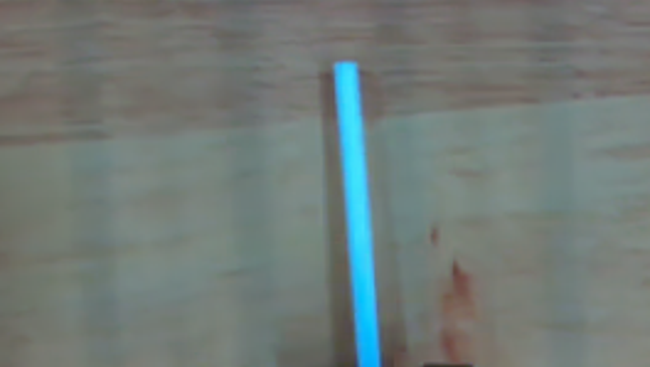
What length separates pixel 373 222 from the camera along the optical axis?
0.950ft

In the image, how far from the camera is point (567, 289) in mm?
294

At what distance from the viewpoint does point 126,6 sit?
0.28 metres

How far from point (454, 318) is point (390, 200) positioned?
36mm

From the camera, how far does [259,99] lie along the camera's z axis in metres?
0.28

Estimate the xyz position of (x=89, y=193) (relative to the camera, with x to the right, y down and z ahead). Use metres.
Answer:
(-0.060, 0.002, 0.285)

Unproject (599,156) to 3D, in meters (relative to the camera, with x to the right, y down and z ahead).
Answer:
(0.072, -0.007, 0.290)

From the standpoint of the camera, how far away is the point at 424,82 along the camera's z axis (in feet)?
0.94

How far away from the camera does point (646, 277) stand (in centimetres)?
29.5

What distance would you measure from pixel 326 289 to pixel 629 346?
8.2cm

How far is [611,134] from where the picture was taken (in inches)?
11.41

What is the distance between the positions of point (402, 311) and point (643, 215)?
6.8cm

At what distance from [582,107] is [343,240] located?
7.1cm

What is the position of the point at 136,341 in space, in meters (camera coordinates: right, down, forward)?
(-0.048, 0.040, 0.290)

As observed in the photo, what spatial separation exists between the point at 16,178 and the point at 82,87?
28 millimetres

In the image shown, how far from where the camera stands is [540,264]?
293 millimetres

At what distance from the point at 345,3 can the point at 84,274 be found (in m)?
0.10

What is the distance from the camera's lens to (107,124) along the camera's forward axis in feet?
0.93
